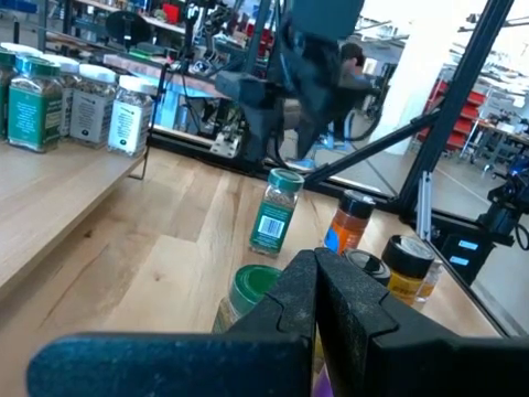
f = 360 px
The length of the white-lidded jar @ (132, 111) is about 10.6 centimetres.
